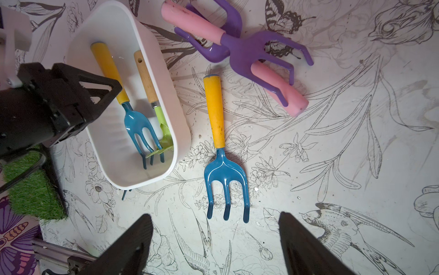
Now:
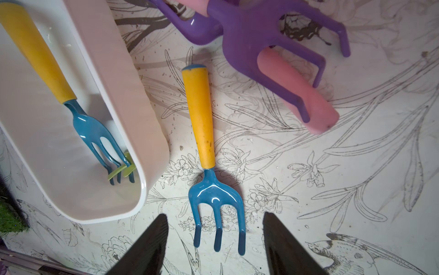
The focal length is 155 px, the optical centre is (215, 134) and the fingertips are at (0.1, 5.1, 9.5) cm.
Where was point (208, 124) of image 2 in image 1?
[220, 114]
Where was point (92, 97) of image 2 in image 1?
[138, 101]
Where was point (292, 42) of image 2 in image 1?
[274, 57]
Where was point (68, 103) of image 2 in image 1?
[124, 103]
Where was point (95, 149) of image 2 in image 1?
[136, 139]
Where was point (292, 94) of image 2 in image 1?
[273, 87]
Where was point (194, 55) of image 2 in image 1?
[211, 70]
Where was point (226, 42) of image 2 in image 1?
[232, 59]
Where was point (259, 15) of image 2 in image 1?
[252, 42]
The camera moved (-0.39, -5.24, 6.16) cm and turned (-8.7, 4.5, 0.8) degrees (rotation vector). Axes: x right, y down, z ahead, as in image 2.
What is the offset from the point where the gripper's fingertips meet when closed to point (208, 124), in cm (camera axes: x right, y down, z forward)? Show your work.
Match in image 1: (220, 114)
Lens distortion: small
Without the rotation = (220, 114) rotated by (8.7, -4.5, -0.8) degrees = (207, 89)
Shift in y = 89 - 124 = -35 px
Pixels from centre = 89 - 134 = -45 px
Depth = (focal length * move down - pixels from centre * move ahead) / shift = (155 * (-5.24) - (-45) * 6.16) / (-35) = (-812.2 - (-277.2)) / (-35) = -535 / (-35) = 15.3 cm
Right of the camera = (x - centre x) * depth / focal length = (208 - 215) * 15.3 / 155 = -0.7 cm
Down from the camera = (y - centre y) * depth / focal length = (124 - 134) * 15.3 / 155 = -1.0 cm
Offset = (right, down, depth) - fingertips = (-0.7, -1.0, 15.3) - (0.1, 5.1, 9.5) = (-0.8, -6.1, 5.8) cm
Would closing now pinch that exact spot? no
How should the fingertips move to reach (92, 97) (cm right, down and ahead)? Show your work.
Match in image 1: (138, 101)
Lens distortion: small
Without the rotation = (138, 101) rotated by (8.7, -4.5, -0.8) degrees = (117, 75)
Shift in x = 117 - 92 = 25 px
Pixels from centre = 117 - 215 = -98 px
Depth = (focal length * move right - pixels from centre * move ahead) / shift = (155 * (-0.39) - (-98) * 6.16) / 25 = (-60.45 - (-603.68)) / 25 = 543.23 / 25 = 21.7 cm
Right of the camera ≈ -17.3 cm
Down from the camera ≈ -4.9 cm
Offset = (right, down, depth) - fingertips = (-17.3, -4.9, 21.7) - (0.1, 5.1, 9.5) = (-17.4, -10.0, 12.2) cm
Would closing now pinch that exact spot? no
